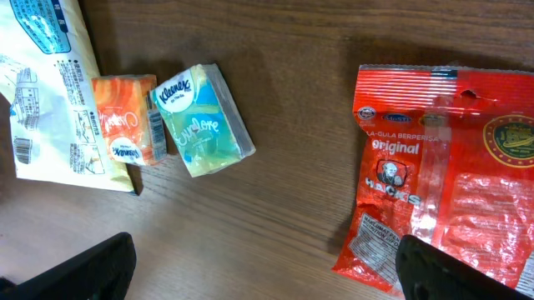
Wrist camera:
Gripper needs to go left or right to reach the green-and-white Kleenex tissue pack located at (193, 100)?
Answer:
Left
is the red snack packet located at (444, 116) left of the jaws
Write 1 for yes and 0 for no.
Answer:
0
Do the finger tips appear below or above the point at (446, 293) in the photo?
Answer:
Above
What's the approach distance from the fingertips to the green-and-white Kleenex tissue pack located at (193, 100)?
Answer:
11.4 centimeters
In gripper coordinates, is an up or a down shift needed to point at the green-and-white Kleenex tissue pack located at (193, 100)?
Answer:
Up
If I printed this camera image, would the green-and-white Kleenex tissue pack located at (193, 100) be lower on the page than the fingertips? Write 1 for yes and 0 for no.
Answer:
0
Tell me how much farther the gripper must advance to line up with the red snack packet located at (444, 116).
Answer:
6.7 centimeters
